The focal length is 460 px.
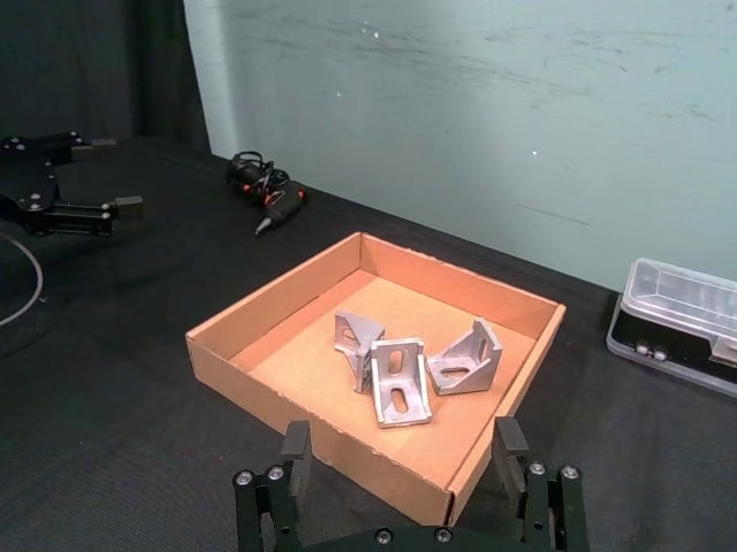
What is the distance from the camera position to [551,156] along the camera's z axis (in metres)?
0.684

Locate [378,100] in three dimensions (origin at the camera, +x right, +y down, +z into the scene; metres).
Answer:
(0.019, -0.324, 0.827)

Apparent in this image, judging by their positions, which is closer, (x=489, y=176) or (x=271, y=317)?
(x=271, y=317)

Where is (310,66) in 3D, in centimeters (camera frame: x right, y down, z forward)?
(-11.3, -41.6, 88.7)

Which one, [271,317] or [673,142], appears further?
[673,142]

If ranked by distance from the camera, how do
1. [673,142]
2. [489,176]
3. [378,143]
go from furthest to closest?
[378,143] > [489,176] > [673,142]

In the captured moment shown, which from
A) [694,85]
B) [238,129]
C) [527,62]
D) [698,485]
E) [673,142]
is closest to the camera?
[698,485]

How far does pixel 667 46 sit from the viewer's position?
55.0 cm

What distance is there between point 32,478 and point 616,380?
0.389m

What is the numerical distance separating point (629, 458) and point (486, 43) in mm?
608

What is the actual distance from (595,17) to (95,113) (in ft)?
2.739

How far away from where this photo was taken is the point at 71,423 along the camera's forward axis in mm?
282

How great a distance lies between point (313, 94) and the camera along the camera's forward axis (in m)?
0.909

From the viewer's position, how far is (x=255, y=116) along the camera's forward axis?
1037mm

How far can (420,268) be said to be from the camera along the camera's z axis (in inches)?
16.30

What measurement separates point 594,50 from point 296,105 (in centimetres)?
57.5

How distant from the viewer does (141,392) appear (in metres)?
0.306

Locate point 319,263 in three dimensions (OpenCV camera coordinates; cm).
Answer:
(-4.2, -1.2, 39.9)

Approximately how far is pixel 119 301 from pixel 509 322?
1.102ft

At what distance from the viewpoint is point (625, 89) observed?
0.593m

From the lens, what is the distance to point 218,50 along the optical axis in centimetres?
100.2

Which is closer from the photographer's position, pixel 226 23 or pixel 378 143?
pixel 378 143

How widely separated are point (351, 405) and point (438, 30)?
0.637m
